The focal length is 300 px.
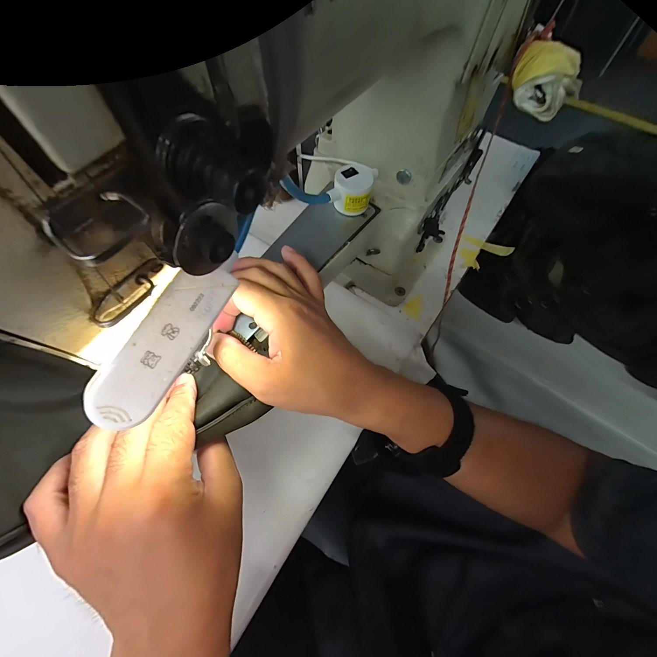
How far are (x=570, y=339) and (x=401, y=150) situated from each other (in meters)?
0.59

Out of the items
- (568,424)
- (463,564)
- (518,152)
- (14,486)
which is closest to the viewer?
(14,486)

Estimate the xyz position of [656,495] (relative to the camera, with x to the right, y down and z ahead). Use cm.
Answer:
(24.3, 12.4, 22.4)

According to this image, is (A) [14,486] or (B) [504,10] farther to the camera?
(B) [504,10]

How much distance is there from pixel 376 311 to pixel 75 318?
1.129 ft

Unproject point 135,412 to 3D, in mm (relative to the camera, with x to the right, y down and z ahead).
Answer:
(-75, 33, 117)

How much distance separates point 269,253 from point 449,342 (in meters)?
0.55

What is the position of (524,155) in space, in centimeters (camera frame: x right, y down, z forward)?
(36.6, -32.2, 56.5)

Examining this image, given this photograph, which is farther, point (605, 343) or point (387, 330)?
point (605, 343)

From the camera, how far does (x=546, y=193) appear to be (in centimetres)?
49.4

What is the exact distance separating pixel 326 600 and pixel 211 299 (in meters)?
0.44

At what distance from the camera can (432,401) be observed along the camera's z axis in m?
0.24

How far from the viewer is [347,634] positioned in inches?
13.96

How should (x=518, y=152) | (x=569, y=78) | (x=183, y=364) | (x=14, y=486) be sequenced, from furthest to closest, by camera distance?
(x=518, y=152)
(x=569, y=78)
(x=14, y=486)
(x=183, y=364)

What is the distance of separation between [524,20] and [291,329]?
0.877ft

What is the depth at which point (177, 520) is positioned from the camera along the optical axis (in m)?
0.15

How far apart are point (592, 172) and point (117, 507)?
65.8 cm

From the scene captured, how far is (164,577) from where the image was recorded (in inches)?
5.70

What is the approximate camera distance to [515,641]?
318 millimetres

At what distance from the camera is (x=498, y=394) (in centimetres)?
72.2

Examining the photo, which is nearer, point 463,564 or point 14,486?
point 14,486

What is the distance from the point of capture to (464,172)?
368 mm

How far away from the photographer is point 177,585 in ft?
0.48
